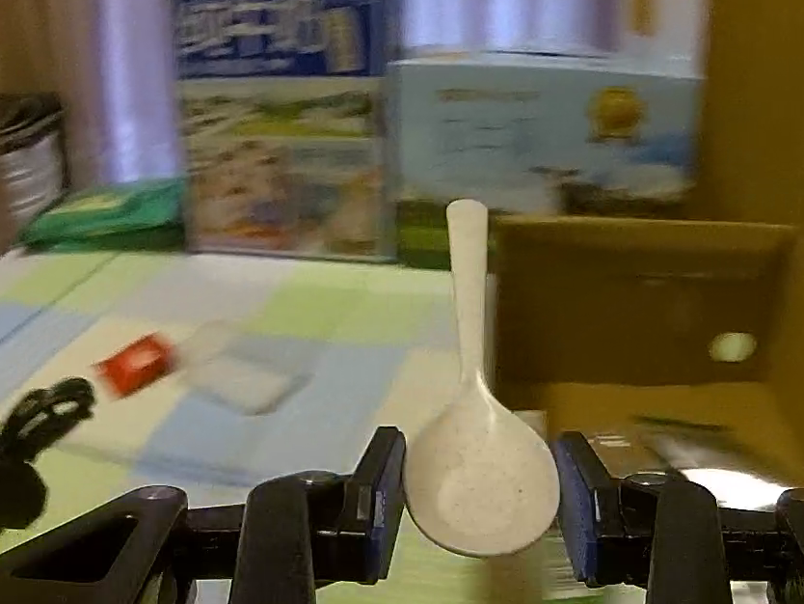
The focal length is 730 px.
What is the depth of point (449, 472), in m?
0.13
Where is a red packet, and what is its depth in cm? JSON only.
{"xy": [145, 363], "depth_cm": 50.5}
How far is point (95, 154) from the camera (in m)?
1.63
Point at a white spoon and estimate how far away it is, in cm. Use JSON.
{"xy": [482, 484], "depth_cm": 12.9}
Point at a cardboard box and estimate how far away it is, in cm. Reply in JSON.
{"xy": [589, 136], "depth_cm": 62.2}
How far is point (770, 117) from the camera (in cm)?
73.3
